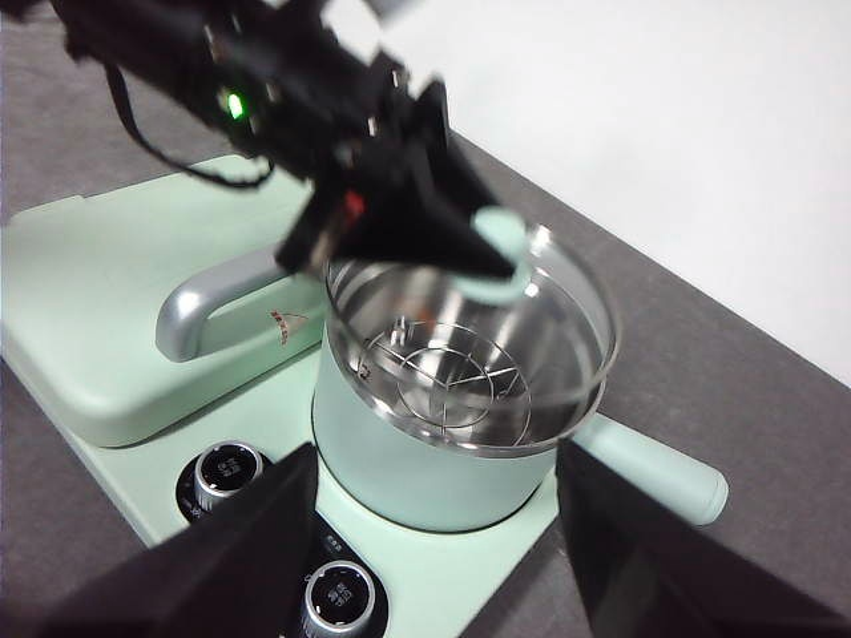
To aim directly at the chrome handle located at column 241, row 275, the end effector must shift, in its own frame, down.
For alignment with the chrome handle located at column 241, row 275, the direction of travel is left.
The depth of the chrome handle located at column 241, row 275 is 329mm.
